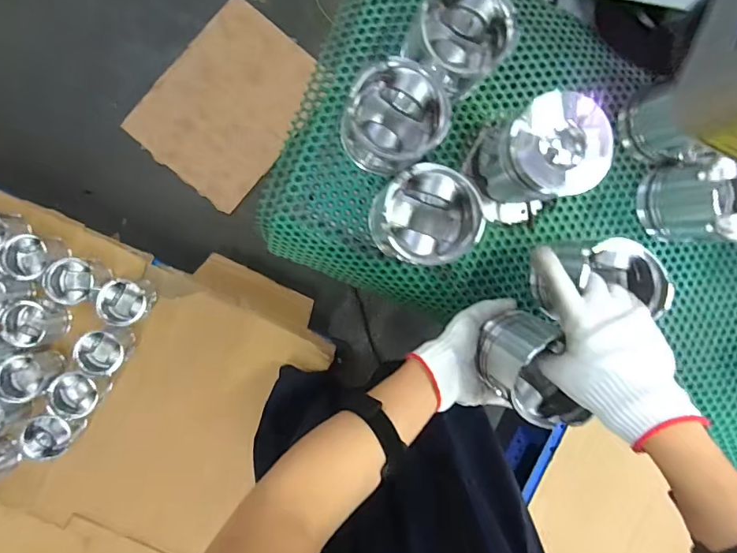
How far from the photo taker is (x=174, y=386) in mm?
978

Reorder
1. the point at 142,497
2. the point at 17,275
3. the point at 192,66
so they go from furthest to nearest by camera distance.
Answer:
the point at 192,66, the point at 142,497, the point at 17,275

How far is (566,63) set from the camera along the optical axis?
1.675 feet

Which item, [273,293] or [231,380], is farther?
[273,293]

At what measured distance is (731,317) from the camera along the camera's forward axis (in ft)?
1.876

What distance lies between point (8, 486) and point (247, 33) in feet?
4.135

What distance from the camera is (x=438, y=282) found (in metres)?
0.505

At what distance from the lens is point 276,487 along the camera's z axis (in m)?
0.334

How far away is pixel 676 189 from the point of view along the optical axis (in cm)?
47.9

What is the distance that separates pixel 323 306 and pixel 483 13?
95.7 centimetres

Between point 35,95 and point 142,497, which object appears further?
point 35,95

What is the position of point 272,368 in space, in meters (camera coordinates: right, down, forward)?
(-0.217, 0.205, 0.982)

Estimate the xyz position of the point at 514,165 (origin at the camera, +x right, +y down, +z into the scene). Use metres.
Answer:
(0.136, -0.105, 0.418)

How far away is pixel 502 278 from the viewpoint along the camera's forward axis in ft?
1.685

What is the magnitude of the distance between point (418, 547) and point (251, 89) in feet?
3.982

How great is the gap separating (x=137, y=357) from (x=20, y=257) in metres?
0.309

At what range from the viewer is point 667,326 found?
561 mm

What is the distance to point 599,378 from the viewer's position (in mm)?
388

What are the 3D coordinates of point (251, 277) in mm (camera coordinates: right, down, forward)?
(-304, 1, 1115)

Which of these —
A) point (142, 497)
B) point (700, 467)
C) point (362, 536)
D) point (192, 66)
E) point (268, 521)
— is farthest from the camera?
point (192, 66)

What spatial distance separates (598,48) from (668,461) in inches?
17.41

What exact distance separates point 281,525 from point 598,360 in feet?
0.933

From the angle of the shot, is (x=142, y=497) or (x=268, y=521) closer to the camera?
(x=268, y=521)
